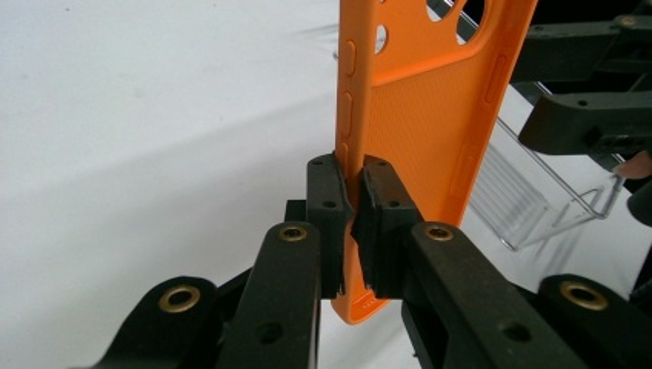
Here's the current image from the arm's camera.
The spot at pixel (151, 177) and the case wall at (429, 116): which is further from the camera? Answer: spot at pixel (151, 177)
Looking at this photo, what's the depth of the spot at pixel (36, 211) (cm)? No need to be exact. Leave out the unit. Answer: 17
Who's farther from the camera here, the spot at pixel (634, 226) or the spot at pixel (216, 134)? Answer: spot at pixel (634, 226)
How far away from the viewer does the spot at pixel (65, 49) sit (cm)? No need to be exact. Leave out the unit. Answer: 23
Quick one: depth of the spot at pixel (635, 137) (cm)? No need to be exact. Leave out the unit. Answer: 11
Compute the norm of the vector from the case wall at (429, 116) to the spot at pixel (151, 177). (Unit: cm) No need to be exact. Leave out the unit. Answer: 17
How far off is the spot at pixel (216, 134) from the spot at pixel (65, 49) (cm)? No need to be exact. Leave out the unit. Answer: 12
I want to know how far the spot at pixel (222, 106) is from the camera. (Unit: cm) No need to be exact. Leave out the unit. Answer: 25
